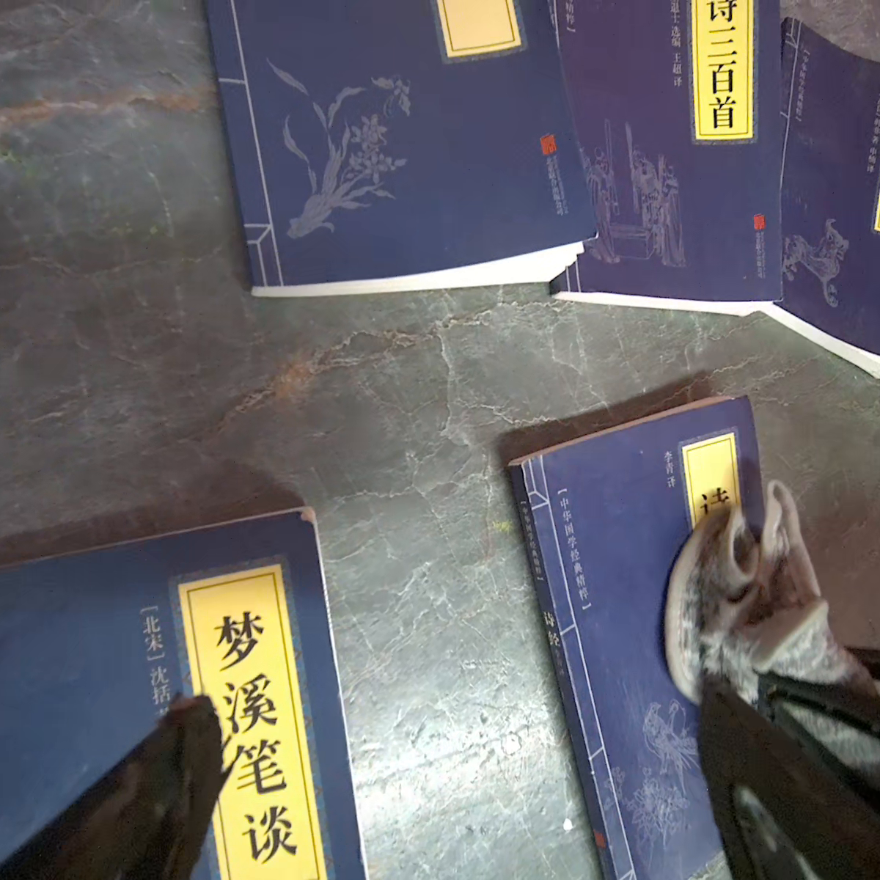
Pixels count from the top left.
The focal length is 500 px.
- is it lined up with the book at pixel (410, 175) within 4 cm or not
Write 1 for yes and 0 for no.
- 0
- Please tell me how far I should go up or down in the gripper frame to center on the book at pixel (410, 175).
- 8.6 cm up
